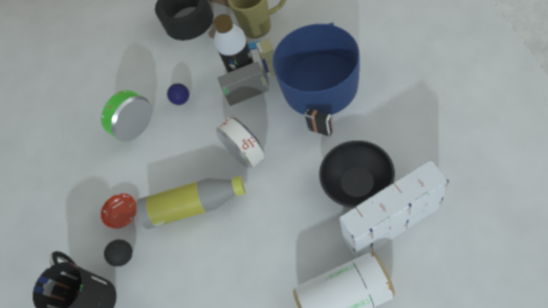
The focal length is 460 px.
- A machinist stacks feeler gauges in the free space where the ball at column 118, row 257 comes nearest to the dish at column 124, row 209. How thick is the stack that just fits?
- Approximately 2.4cm.
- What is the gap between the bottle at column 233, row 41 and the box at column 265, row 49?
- Approximately 1.4cm.
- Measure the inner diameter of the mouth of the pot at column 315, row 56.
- Approximately 13.9cm.
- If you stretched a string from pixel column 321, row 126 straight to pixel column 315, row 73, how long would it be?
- Approximately 12.8cm.
